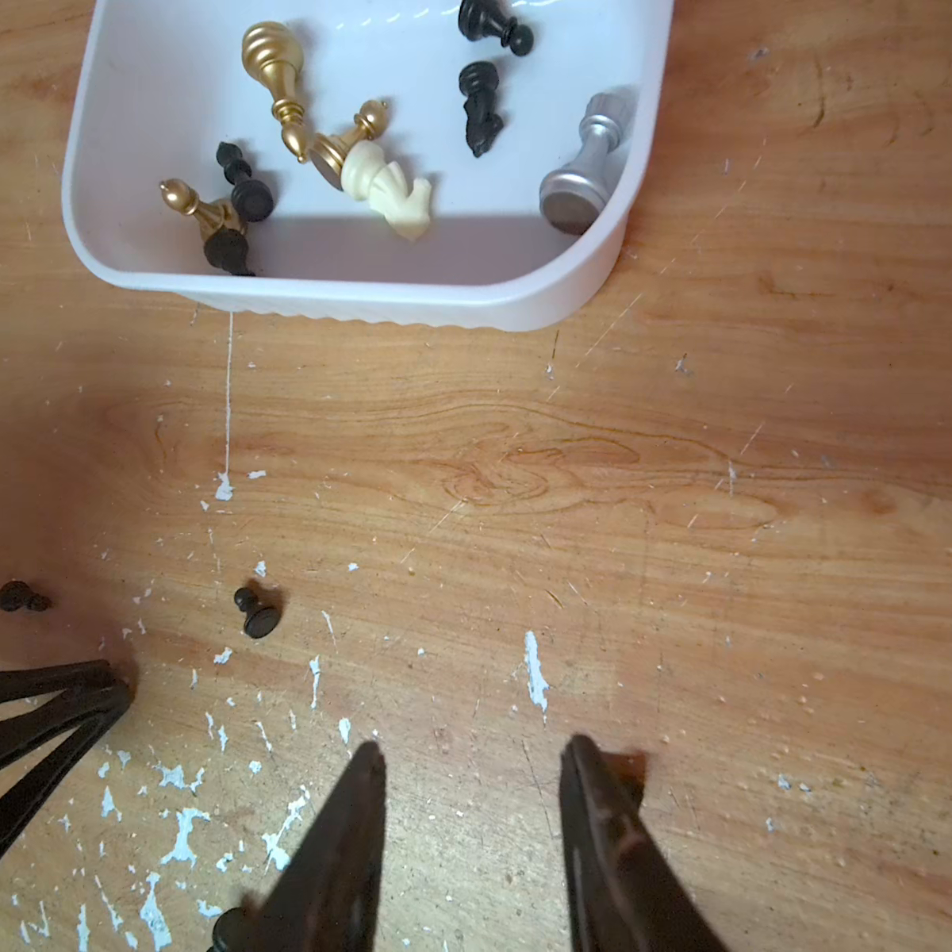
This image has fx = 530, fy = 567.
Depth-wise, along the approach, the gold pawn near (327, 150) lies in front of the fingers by 21.2cm.
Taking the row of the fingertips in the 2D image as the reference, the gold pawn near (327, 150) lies above it.
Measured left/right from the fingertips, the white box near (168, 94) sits 15.4cm left.
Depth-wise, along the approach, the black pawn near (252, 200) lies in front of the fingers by 22.7cm.
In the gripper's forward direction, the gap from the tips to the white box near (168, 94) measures 24.6cm.
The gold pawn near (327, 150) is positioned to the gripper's left.
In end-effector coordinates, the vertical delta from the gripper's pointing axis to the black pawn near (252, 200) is 7.9cm up.
